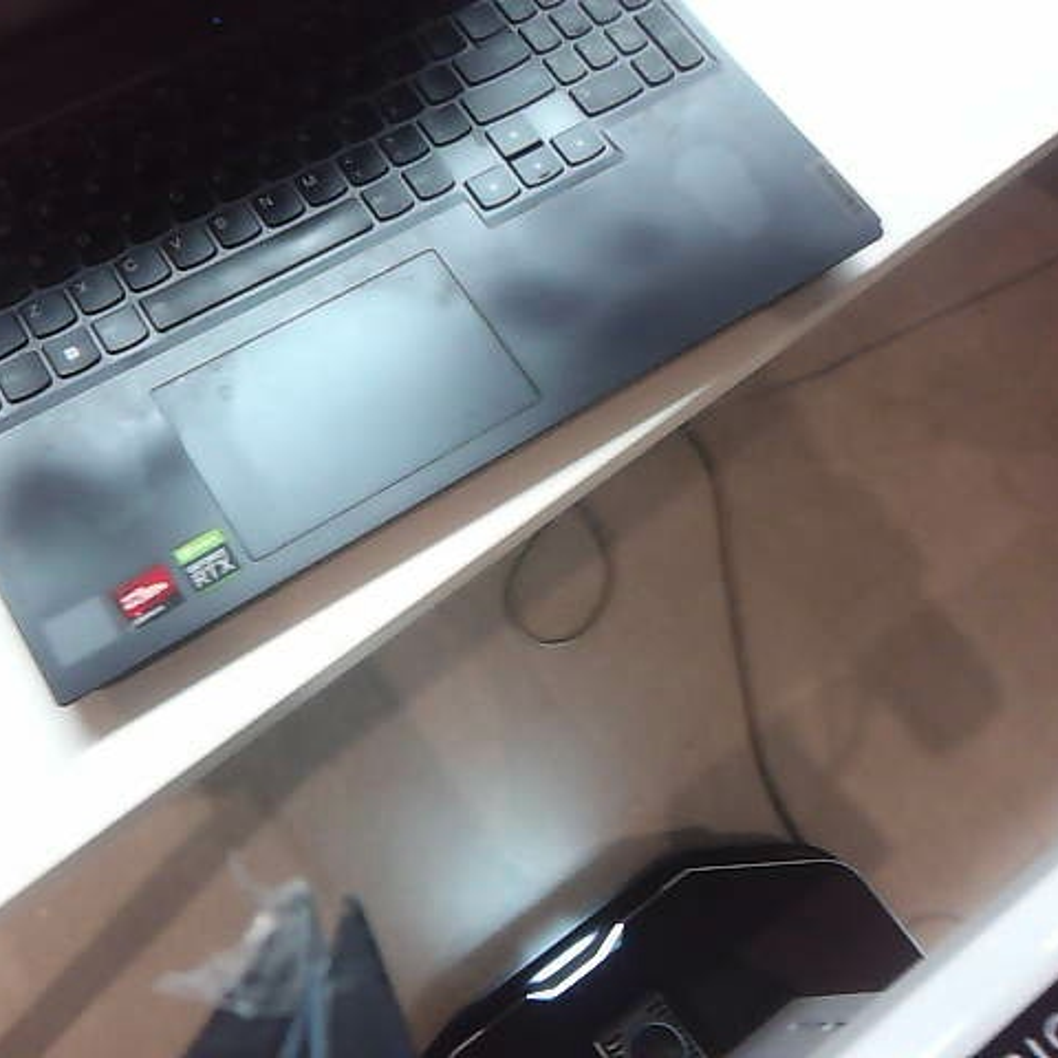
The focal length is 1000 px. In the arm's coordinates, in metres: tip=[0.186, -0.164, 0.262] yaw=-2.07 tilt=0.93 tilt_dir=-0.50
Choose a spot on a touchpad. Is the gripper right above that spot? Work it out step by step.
Touchpad: at (362, 391)
Going straight down, the gripper lands at: (380, 970)
Error right in the picture ≈ -0.012 m
Error up in the picture ≈ 0.192 m
Picture right, in the arm's axes = (cos(yaw), sin(yaw)) = (cos(-2.07), sin(-2.07)) = (-0.479, -0.878)
Picture up, in the arm's axes = (-sin(yaw), cos(yaw)) = (0.878, -0.479)
Move = error right × picture right + error up × picture up = -0.012 × (-0.479, -0.878) + 0.192 × (0.878, -0.479) = (0.174, -0.081) m
Target = tip + move = (0.186, -0.164) + (0.174, -0.081) = (0.360, -0.245) m
Distance to move = √(0.174² + (-0.081)²) = 0.192 m
Lined up (within 0.02 m)? 0.192 ≥ 0.02, so no
